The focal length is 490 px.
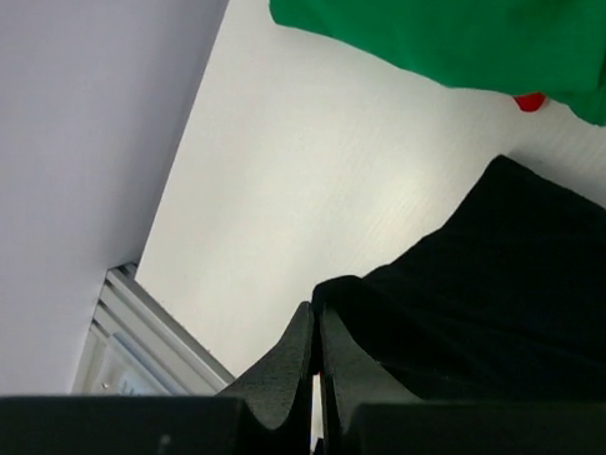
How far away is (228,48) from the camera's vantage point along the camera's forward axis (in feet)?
1.184

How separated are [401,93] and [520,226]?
0.106 m

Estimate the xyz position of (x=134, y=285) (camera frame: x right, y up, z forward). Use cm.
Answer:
(-16.6, -5.8, 48.8)

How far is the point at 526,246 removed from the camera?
10.67 inches

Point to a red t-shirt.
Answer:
(531, 101)

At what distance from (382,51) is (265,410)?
23.0cm

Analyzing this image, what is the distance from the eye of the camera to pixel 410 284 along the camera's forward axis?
301mm

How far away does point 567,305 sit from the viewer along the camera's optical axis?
0.261m

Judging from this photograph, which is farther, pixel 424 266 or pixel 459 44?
pixel 424 266

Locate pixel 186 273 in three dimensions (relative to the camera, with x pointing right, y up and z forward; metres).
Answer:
(-0.102, -0.041, 0.436)

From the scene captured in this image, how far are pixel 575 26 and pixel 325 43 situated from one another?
0.520 feet

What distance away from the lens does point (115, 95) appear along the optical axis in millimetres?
376

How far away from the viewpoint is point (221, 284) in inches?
16.32

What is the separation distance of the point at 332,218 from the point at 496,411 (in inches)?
12.19

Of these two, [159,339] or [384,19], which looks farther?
[159,339]

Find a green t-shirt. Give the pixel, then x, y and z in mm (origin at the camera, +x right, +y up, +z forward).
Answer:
[487, 16], at (79, 89, 209)

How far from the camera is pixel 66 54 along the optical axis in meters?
0.327

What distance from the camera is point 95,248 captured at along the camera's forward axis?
0.467m

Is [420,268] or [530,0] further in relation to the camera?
[420,268]
